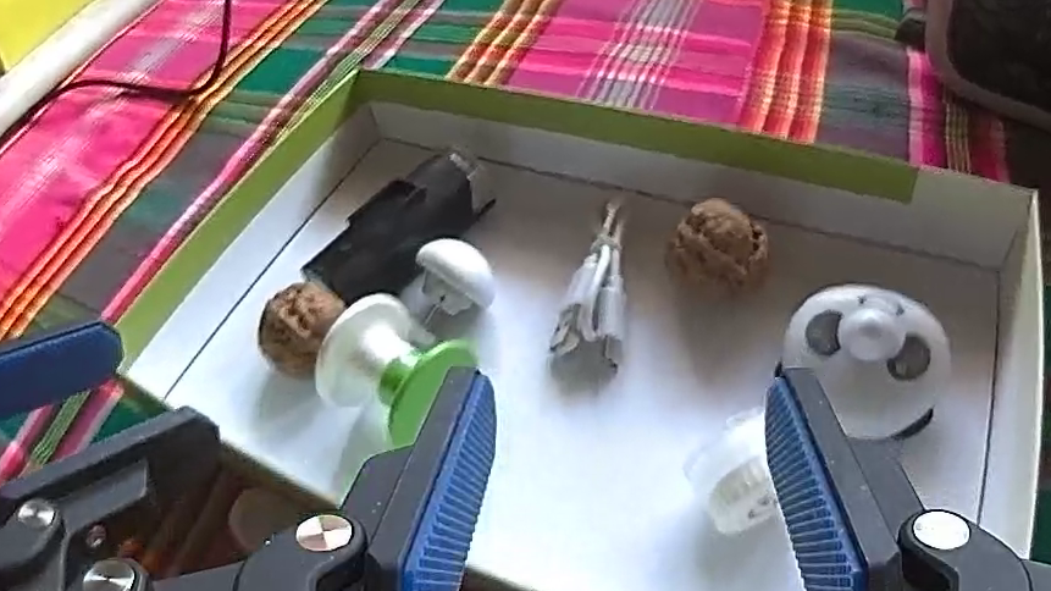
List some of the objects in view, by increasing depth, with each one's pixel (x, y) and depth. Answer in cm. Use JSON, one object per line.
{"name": "white round plastic object", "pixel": [729, 476], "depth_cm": 15.6}
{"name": "white round plastic object", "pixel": [881, 359], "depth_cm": 18.1}
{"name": "white round plastic object", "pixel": [374, 331], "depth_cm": 18.8}
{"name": "walnut", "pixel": [293, 325], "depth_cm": 19.4}
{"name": "walnut", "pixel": [717, 247], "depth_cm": 20.6}
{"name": "white round plastic object", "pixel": [455, 277], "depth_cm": 20.9}
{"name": "black plastic object", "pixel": [376, 252], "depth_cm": 21.8}

